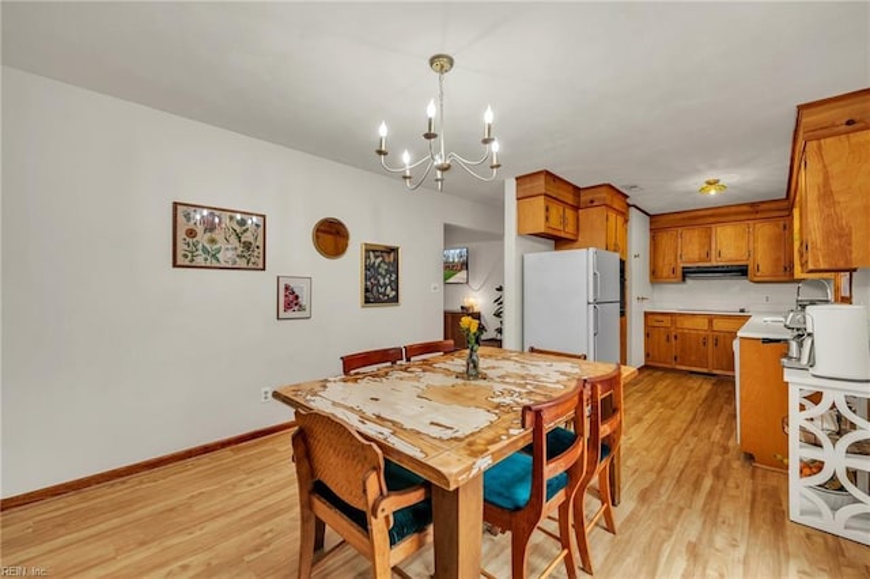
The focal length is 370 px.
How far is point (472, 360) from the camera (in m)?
1.926
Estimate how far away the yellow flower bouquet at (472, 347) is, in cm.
193.3
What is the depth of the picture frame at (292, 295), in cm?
322.1
